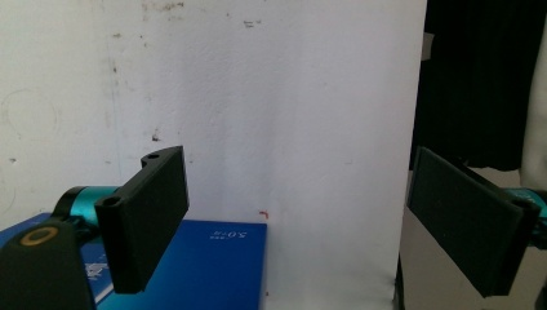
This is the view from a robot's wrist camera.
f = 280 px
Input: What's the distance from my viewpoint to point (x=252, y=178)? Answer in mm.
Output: 289 millimeters from the camera.
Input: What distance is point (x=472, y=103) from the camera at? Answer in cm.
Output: Roughly 37.2 centimeters from the viewpoint.
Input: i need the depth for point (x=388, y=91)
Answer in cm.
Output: Roughly 26.9 centimeters.
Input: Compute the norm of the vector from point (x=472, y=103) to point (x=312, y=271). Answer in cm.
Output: Close to 30.4 centimeters.
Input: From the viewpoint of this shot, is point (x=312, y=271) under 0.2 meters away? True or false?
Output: false
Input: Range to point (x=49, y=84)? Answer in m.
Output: It's about 0.275 meters away.
